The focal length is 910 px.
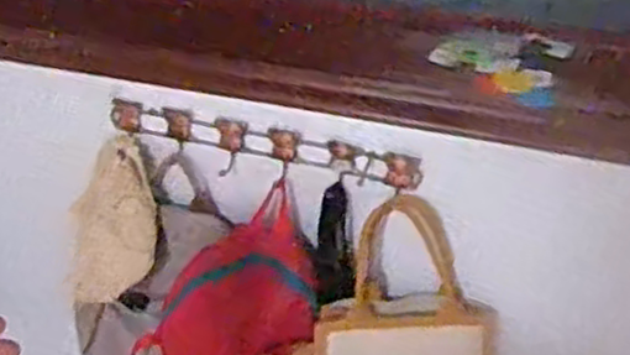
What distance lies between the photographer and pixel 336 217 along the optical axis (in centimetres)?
122.3

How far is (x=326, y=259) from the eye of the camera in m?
1.25

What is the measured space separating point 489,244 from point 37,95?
2.646 feet

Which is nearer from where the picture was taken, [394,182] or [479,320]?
[394,182]

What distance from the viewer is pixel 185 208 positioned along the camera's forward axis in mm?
1284

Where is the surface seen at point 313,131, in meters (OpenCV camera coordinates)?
(-0.003, -0.059, 1.189)

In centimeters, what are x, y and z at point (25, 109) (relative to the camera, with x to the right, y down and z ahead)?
(-50.9, -12.1, 155.1)

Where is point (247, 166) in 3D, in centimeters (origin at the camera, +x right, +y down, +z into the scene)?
(-9.2, -1.5, 123.5)

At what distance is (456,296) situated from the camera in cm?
129.8

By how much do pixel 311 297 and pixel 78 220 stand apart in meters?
0.38

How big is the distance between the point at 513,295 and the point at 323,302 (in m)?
0.26

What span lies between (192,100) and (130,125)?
0.10m

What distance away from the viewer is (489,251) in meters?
1.27

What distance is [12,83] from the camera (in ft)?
4.95

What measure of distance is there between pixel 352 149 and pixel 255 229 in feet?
0.62

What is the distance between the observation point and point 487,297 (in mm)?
1294

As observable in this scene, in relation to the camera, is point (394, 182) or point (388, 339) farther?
point (388, 339)

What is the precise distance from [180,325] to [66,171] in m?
0.51

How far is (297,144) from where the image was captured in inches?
47.30

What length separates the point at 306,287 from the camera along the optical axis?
4.177ft
